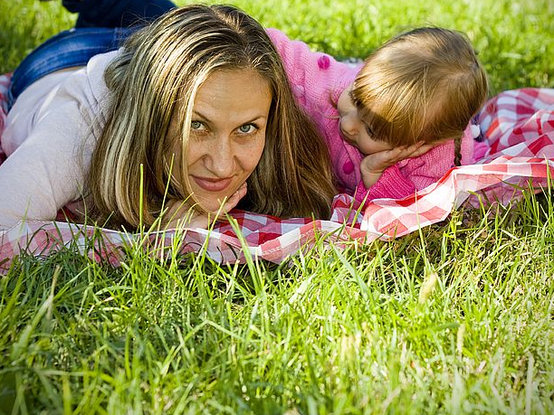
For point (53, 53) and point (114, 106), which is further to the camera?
point (53, 53)

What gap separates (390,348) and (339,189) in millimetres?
1222

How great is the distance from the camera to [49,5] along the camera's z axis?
14.3 ft

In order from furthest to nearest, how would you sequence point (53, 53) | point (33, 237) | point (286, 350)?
point (53, 53), point (33, 237), point (286, 350)

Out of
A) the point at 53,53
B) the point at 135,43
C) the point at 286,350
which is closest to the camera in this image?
the point at 286,350

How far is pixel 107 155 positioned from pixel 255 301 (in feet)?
2.38

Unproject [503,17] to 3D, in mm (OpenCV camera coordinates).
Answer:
(1246, -1045, 4428)

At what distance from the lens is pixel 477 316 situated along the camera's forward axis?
1963 millimetres

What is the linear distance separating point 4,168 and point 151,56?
53cm

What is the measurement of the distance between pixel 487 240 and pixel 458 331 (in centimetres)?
65

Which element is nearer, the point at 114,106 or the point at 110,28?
the point at 114,106

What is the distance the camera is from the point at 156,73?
2342 mm

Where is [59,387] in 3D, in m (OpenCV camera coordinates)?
(-0.47, 0.39, 1.77)

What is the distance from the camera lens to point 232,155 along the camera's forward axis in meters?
2.38

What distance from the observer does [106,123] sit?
250 centimetres

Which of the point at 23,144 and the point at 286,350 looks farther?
the point at 23,144

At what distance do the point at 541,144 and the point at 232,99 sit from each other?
3.57 ft

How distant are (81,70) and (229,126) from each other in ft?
2.39

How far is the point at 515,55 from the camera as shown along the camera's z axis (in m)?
3.86

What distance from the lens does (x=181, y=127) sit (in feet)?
7.63

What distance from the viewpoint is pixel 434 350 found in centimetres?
190

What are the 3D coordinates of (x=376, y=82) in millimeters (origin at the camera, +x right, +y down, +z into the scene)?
(319, -402, 2606)

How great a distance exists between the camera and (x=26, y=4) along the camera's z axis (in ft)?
14.3
